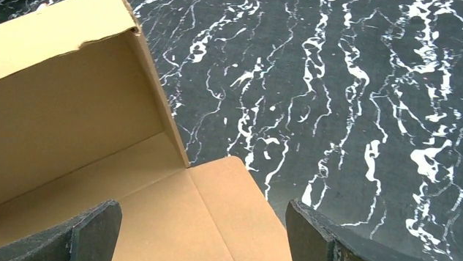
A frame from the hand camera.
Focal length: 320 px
[request] Right or left: which way to slide the gripper toward the cardboard seen at (42, 122)? Answer in a sentence.
[reply] With the gripper as reference, the cardboard seen at (42, 122) sits to the left.
[request] From the tips of the fingers, how far forward along the approach axis is the cardboard seen at (42, 122)? Answer in a sentence.
[reply] The remaining forward travel before the fingers are even with the cardboard seen at (42, 122) is 13.0 cm.
